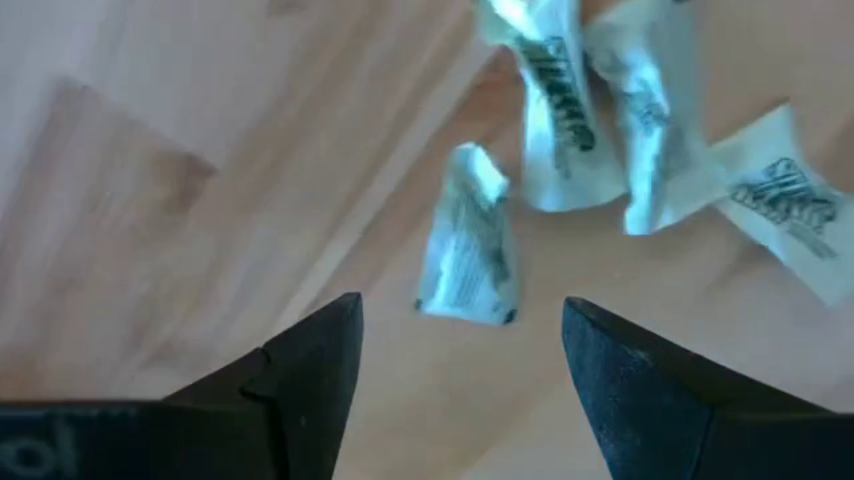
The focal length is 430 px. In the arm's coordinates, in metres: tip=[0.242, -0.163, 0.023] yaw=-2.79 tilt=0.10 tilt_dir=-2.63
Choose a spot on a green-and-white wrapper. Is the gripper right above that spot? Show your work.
Green-and-white wrapper: pixel (470, 278)
Where the gripper would land: (457, 285)
Error right in the picture ≈ 0.004 m
Error up in the picture ≈ 0.003 m
Picture right, in the arm's axes = (cos(yaw), sin(yaw)) = (cos(-2.79), sin(-2.79)) = (-0.939, -0.344)
Picture up, in the arm's axes = (-sin(yaw), cos(yaw)) = (0.344, -0.939)
Move = error right × picture right + error up × picture up = 0.004 × (-0.939, -0.344) + 0.003 × (0.344, -0.939) = (-0.003, -0.004) m
Target = tip + move = (0.242, -0.163) + (-0.003, -0.004) = (0.239, -0.167) m
Distance to move = √((-0.003)² + (-0.004)²) = 0.005 m
Lined up (within 0.02 m)? 0.005 < 0.02, so yes
